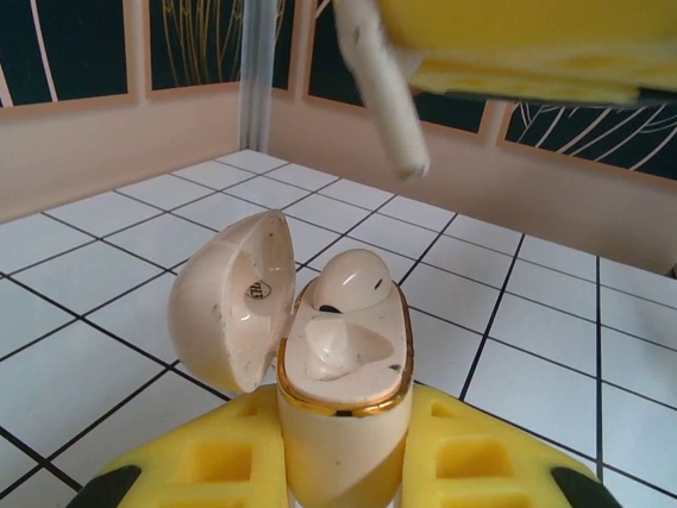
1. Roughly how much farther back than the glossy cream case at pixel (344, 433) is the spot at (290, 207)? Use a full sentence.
The extra depth of the spot at (290, 207) over the glossy cream case at pixel (344, 433) is 58.7cm.
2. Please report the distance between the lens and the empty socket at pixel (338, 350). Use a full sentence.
From the lens, the empty socket at pixel (338, 350) is about 7.8cm away.
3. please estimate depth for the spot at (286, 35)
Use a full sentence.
The depth of the spot at (286, 35) is 81.6cm.
